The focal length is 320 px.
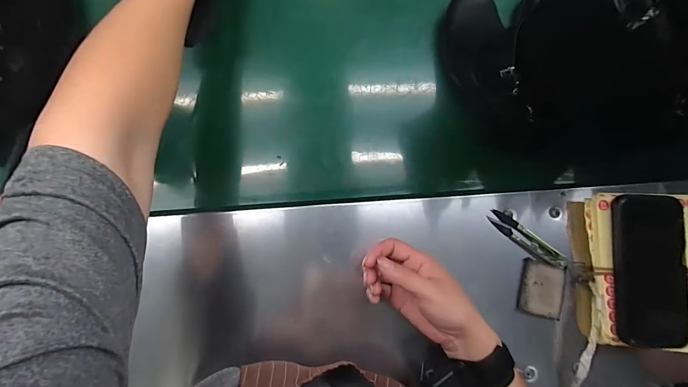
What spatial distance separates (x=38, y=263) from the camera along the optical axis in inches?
6.80

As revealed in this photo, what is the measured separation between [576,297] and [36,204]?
54.4 cm

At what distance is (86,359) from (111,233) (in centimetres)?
7.3

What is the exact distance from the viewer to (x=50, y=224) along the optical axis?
184 mm

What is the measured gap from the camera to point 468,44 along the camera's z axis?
15.20 inches

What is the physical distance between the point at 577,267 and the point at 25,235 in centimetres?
52.2

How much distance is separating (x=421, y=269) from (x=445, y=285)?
28mm

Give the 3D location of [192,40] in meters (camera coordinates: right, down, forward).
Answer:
(-0.174, -0.176, 0.372)

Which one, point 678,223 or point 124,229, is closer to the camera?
point 124,229

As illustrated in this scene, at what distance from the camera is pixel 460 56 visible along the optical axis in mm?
402

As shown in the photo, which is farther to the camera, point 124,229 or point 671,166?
point 671,166

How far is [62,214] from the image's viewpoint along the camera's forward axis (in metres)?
0.19

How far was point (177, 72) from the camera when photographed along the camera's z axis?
0.30 metres

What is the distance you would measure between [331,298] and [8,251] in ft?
1.79

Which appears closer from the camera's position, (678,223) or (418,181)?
(678,223)

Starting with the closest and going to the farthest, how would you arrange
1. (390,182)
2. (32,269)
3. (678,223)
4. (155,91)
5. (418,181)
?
(32,269) < (155,91) < (678,223) < (418,181) < (390,182)

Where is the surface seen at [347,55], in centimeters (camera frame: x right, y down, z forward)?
(1.3, -51.0, 120.0)

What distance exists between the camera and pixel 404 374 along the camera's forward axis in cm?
36.4

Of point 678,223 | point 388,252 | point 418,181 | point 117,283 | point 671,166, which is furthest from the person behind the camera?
point 418,181

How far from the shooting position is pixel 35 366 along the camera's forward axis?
15.0cm

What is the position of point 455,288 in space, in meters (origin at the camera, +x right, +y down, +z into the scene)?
(0.112, 0.096, 0.326)

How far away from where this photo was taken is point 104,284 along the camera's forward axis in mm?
190

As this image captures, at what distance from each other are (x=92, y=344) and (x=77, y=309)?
0.02 metres
